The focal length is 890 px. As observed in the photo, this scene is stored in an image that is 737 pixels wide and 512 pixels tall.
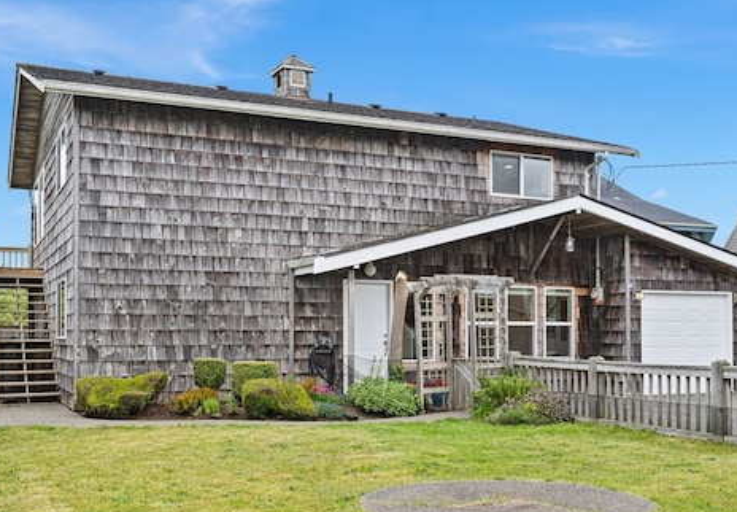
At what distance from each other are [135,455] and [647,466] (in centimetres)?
525

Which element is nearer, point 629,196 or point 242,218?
point 242,218

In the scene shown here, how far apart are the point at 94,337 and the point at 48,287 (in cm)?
518

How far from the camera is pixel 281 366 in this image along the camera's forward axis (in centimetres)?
1558

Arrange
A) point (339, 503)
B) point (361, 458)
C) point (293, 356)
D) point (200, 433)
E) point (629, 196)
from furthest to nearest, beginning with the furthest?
1. point (629, 196)
2. point (293, 356)
3. point (200, 433)
4. point (361, 458)
5. point (339, 503)

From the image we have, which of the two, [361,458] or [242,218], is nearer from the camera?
[361,458]

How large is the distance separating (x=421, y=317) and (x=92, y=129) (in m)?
6.26

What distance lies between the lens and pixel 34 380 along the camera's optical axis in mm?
16732

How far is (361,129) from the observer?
1671cm

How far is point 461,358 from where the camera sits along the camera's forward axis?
1497 centimetres

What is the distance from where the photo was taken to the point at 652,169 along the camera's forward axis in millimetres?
33525

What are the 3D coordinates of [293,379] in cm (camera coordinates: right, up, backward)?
(-131, -214, -1542)

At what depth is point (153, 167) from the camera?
49.2 ft

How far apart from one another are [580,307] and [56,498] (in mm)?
12892

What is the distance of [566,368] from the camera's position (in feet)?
42.5

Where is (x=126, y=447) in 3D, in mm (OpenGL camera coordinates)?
(-2727, -2156, -10047)

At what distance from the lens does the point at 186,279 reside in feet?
49.4

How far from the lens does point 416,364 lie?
47.9 feet

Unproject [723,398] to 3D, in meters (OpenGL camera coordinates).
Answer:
(4.19, -1.68, -10.36)

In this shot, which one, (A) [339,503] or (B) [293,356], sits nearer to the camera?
(A) [339,503]

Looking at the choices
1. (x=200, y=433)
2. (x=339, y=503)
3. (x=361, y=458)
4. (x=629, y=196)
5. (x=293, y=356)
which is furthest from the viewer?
(x=629, y=196)

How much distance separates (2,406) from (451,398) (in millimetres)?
7551

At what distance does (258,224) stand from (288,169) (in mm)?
1181
